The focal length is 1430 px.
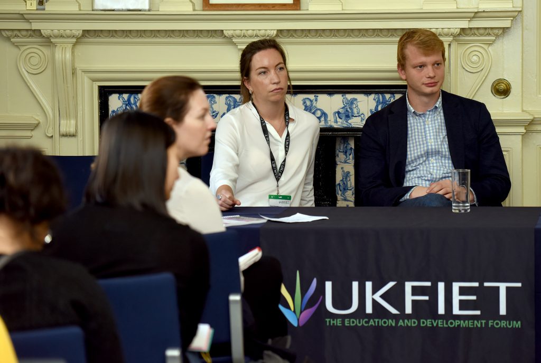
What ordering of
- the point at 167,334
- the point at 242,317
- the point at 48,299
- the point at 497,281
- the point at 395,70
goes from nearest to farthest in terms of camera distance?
1. the point at 48,299
2. the point at 167,334
3. the point at 242,317
4. the point at 497,281
5. the point at 395,70

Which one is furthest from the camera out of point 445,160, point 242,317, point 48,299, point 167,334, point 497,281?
point 445,160

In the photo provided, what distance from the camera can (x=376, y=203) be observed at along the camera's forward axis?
261 inches

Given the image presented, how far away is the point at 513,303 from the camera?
456cm

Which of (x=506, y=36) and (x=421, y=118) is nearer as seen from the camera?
(x=421, y=118)

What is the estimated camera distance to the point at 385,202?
6.49m

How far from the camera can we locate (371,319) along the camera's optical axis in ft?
15.3

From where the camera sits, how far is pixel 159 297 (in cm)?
256

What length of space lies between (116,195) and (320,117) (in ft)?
19.0

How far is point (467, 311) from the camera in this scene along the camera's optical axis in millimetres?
4596

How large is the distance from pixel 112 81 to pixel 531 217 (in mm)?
4329

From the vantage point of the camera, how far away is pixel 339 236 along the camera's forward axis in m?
4.68

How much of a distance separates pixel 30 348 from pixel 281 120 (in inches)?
199

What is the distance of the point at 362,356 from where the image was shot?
467 centimetres

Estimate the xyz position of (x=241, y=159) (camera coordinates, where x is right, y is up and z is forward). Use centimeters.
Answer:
(-14, 10, 686)

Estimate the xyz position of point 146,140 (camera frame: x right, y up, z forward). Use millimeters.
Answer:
(-262, 86, 3021)

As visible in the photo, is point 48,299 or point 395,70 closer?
point 48,299

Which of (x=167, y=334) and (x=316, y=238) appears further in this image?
(x=316, y=238)

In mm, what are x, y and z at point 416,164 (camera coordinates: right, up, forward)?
(696, 83, 6847)

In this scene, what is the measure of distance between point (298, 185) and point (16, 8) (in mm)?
2677

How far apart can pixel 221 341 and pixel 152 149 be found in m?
0.67

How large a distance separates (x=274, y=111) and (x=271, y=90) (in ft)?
0.57

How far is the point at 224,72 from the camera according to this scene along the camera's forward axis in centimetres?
870
